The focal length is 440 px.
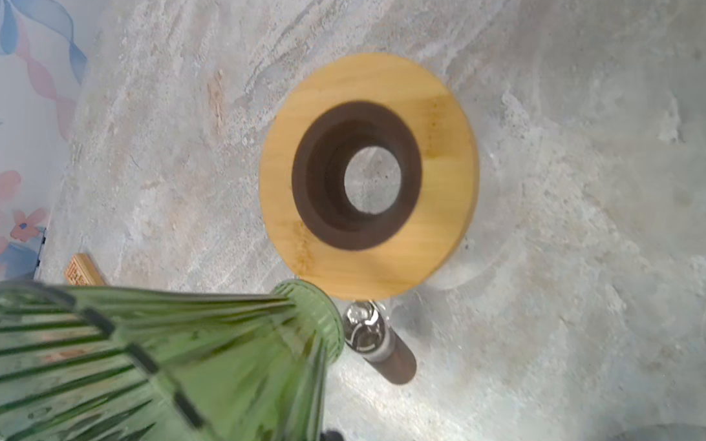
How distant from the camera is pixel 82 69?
516 millimetres

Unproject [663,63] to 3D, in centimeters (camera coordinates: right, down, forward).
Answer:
(16.2, -7.9, 25.1)

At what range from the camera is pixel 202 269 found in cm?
38.0

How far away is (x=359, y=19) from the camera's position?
32.2 centimetres

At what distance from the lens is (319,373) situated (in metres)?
0.100

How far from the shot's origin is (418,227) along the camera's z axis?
17.7 centimetres

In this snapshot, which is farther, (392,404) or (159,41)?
(159,41)

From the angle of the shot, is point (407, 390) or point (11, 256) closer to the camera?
point (407, 390)

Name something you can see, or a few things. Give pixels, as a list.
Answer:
- wooden ring [447, 169]

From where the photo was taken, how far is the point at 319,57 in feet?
1.098

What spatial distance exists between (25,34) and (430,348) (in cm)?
52.3

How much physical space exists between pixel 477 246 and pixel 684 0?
0.529 feet

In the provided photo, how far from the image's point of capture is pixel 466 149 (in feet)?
0.558

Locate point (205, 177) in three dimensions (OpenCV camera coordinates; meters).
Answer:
(-0.136, -0.036, 0.380)

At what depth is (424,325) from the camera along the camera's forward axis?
0.988ft

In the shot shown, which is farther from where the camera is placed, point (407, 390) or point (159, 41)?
point (159, 41)

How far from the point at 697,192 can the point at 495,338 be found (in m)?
0.127
